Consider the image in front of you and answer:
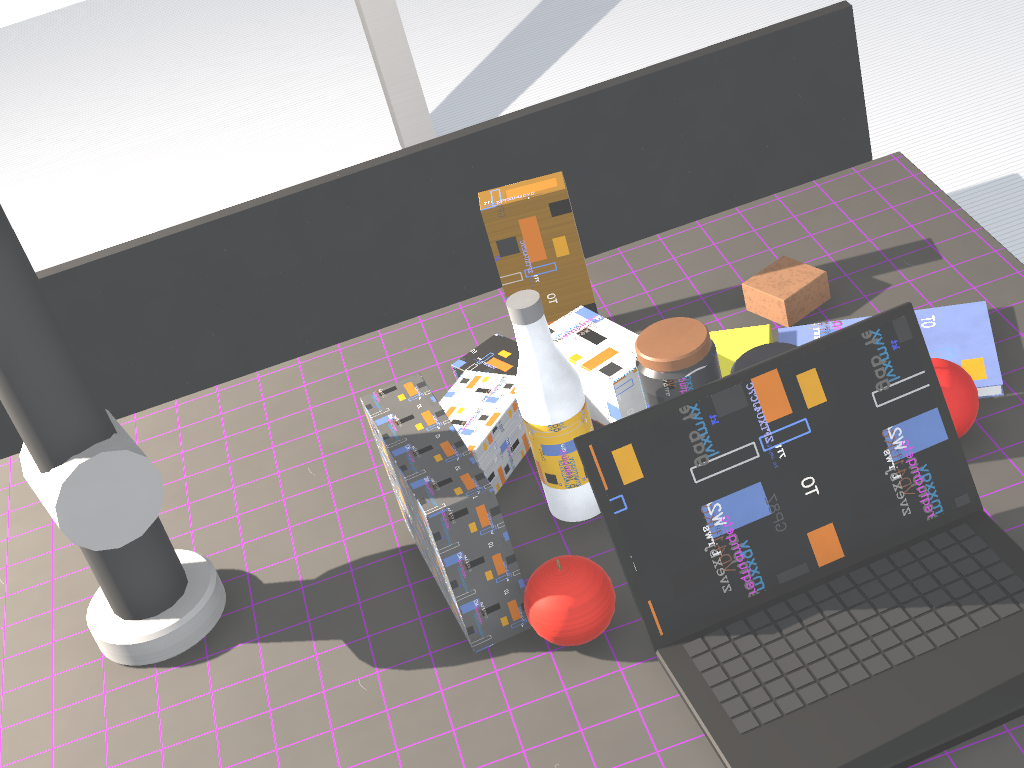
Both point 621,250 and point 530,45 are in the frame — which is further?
point 530,45

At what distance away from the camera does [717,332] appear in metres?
1.670

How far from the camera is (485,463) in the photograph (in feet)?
5.132

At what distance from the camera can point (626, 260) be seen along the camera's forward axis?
6.170 ft

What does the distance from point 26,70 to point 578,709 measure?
14.546 feet

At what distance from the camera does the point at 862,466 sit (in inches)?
53.91

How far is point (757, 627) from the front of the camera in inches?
52.77

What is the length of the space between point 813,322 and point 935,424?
0.332 meters

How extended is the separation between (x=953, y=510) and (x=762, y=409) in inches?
7.52

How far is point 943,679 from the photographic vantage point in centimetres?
125.0

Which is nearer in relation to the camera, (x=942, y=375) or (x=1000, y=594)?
(x=1000, y=594)

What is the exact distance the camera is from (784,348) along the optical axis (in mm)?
1477

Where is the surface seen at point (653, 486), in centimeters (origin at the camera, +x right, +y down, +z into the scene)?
(11.6, 8.4, 134.0)

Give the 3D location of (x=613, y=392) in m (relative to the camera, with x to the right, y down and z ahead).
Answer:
(0.098, 0.008, 1.576)

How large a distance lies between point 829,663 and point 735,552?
0.402ft

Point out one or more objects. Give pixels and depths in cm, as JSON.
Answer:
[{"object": "bottle", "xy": [551, 410], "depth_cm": 145.2}]

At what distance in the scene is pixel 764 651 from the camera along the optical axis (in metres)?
1.317

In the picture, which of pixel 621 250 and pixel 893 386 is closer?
pixel 893 386
